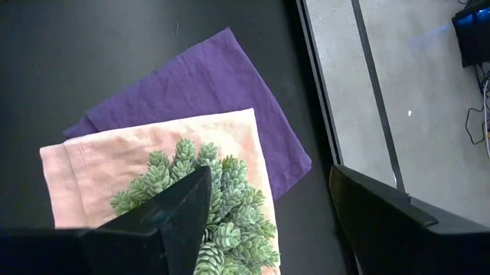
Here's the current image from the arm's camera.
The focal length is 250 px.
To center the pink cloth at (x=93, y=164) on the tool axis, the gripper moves 0.172 meters left and 0.064 meters down.
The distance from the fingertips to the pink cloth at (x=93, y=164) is 0.232 meters.
